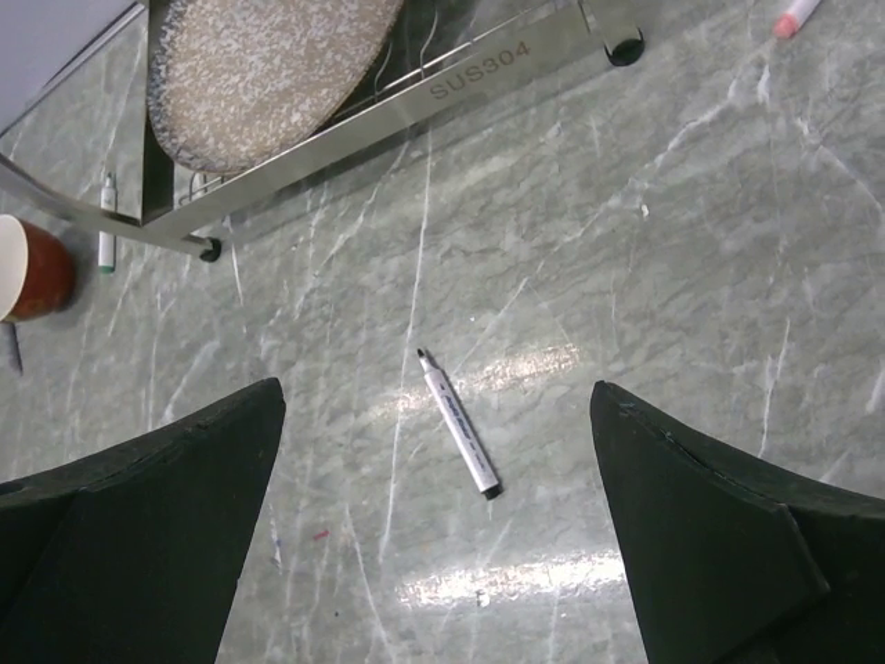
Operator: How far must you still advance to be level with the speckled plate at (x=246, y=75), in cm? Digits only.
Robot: 35.4
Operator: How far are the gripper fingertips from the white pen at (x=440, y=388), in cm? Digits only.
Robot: 22.3
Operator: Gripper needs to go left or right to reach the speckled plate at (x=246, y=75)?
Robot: left
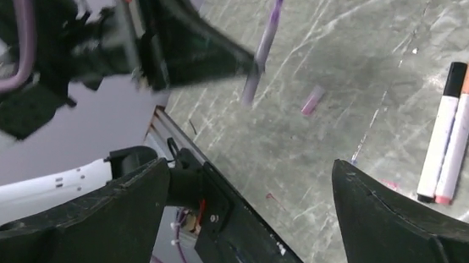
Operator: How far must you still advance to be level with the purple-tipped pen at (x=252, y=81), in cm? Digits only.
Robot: 12.8
